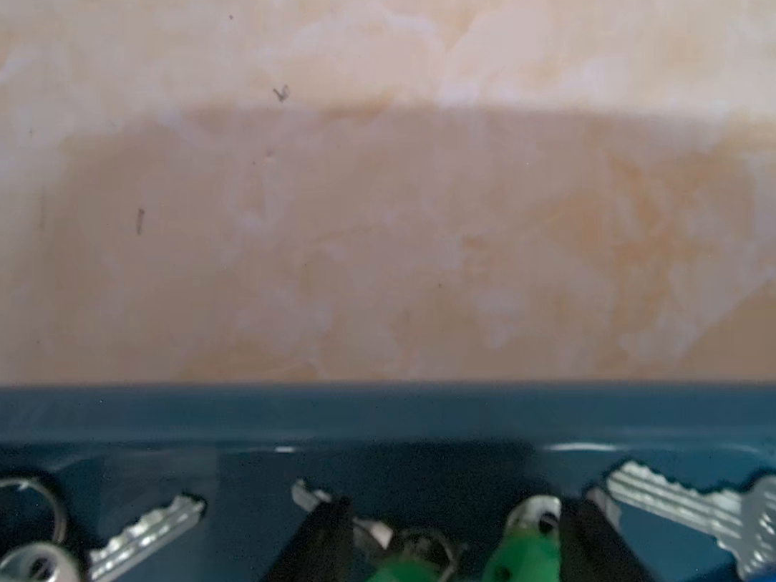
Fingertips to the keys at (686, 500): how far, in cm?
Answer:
5.9cm.
